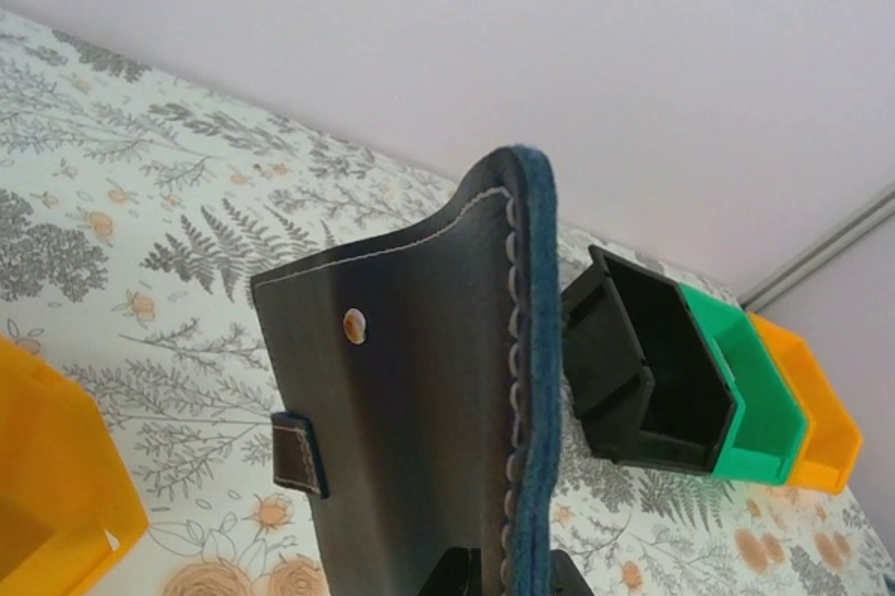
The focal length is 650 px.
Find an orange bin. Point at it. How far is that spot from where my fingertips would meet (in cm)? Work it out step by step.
Where the fingertips would meet: at (508, 584), depth ≈ 9.5 cm
Orange bin: at (835, 441), depth ≈ 69.6 cm
Ahead = object depth - fingertip depth = 69.6 - 9.5 = 60.1 cm
Right of the fingertips ≈ 36.5 cm
Down from the fingertips ≈ 6.4 cm
Total distance = √(ahead² + right² + down²) = √(60.1² + 36.5² + 6.4²) = 70.6 cm
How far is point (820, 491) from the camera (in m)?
0.735
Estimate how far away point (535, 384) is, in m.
0.064
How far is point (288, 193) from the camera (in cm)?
47.4
